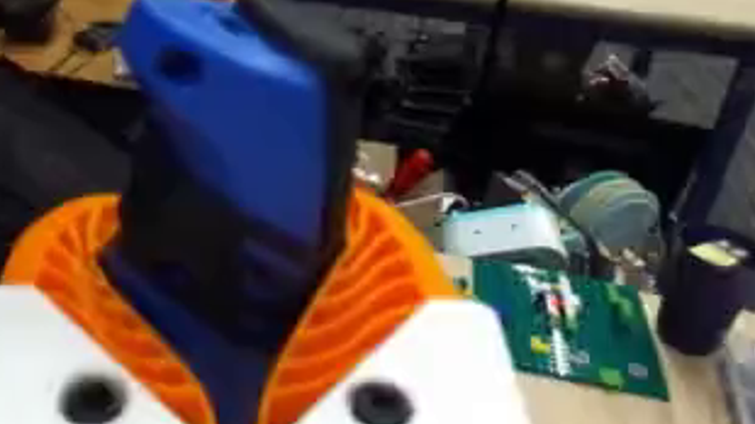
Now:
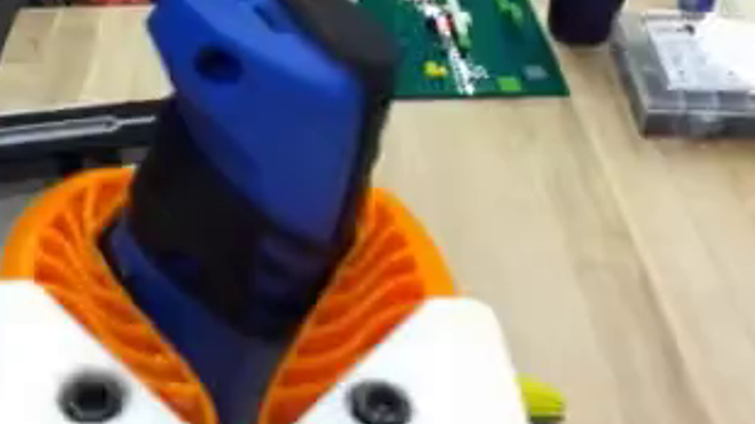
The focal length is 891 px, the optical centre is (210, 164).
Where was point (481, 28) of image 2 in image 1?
[589, 314]
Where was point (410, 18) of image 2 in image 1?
[520, 289]
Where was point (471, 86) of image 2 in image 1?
[572, 369]
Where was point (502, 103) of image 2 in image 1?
[601, 393]
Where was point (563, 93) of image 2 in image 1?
[663, 398]
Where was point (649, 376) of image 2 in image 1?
out of view
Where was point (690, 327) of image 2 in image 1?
out of view
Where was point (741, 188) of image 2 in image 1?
out of view
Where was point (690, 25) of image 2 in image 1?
out of view
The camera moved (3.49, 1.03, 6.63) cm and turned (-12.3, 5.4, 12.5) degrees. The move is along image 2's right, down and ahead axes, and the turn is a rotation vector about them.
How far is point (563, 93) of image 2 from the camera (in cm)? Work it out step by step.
Same point in image 1: (663, 398)
Lens distortion: small
Without the rotation = (663, 398) rotated by (12.3, -5.4, -12.5) degrees = (571, 110)
Disparity in y = 110 - 93 = 17 px
Pixels from centre = 110 - 164 = -54 px
Depth = (focal length × move down - pixels from centre × move ahead) / disparity = (891 × 1.03 - (-54) × 6.63) / 17 = (917.73 - (-358.02)) / 17 = 1275.75 / 17 = 75.0 cm
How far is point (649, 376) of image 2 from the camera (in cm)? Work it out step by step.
Same point in image 1: out of view, so can't triangulate
Depth by eye ≈ 53.4 cm
